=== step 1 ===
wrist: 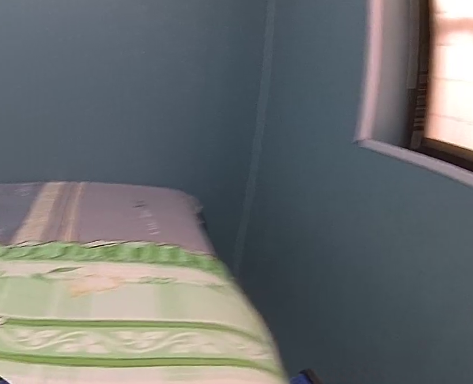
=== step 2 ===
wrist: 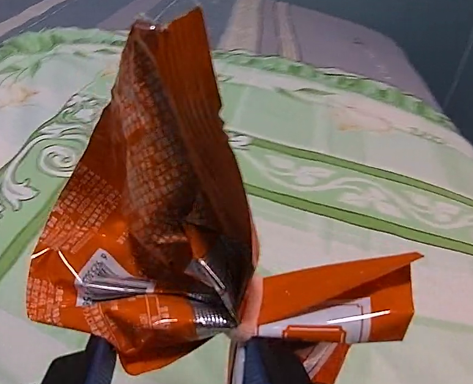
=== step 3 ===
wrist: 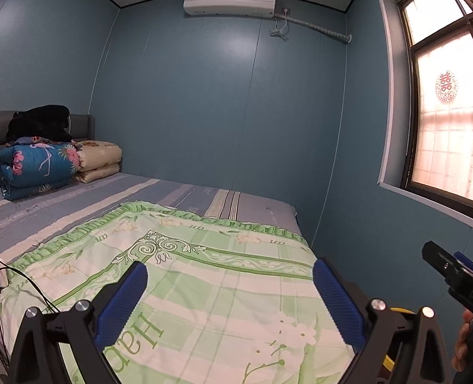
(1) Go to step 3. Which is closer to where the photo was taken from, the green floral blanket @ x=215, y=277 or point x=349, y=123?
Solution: green floral blanket @ x=215, y=277
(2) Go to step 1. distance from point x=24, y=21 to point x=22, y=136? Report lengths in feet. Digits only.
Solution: 1.9
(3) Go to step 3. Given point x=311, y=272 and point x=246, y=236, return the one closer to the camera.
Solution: point x=311, y=272
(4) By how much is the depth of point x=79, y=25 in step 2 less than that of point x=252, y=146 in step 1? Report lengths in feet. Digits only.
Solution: 2.8
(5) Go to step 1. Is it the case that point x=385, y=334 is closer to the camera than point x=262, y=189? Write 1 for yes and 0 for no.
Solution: 1
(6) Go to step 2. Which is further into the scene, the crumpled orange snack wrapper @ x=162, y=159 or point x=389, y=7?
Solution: point x=389, y=7
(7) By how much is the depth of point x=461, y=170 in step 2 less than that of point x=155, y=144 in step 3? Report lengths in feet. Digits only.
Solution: 4.6
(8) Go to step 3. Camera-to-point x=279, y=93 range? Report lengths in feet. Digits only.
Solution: 5.4
